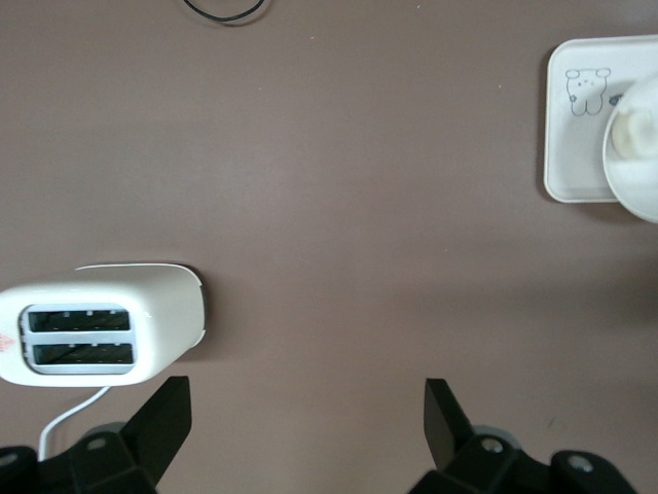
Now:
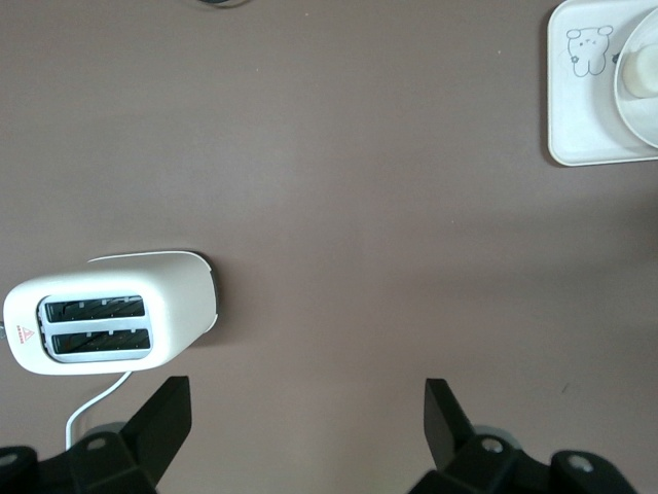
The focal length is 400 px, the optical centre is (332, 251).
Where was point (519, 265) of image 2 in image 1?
[510, 296]
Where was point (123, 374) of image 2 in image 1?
[103, 388]
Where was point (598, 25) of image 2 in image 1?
[597, 67]
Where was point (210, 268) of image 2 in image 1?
[200, 282]
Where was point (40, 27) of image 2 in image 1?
[46, 33]
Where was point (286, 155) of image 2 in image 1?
[283, 175]
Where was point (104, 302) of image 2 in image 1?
[89, 313]
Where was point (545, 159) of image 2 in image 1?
[540, 193]
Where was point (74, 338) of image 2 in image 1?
[56, 348]
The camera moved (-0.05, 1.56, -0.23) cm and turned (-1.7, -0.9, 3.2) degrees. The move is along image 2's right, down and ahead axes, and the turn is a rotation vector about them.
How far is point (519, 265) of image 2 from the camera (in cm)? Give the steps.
Same point in image 1: (510, 296)
Lens distortion: small
Corrected for the turn = (510, 296) rotated by (1.7, 0.9, -3.2) degrees = (519, 274)
Parallax in y = 274 - 265 = 9 px, too small to triangulate
Depth: about 59.6 cm
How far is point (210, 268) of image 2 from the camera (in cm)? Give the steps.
Same point in image 1: (200, 282)
Lens distortion: small
Corrected for the turn = (200, 282) rotated by (1.7, 0.9, -3.2) degrees = (209, 277)
Parallax in y = 277 - 268 = 9 px, too small to triangulate
Depth: about 62.2 cm
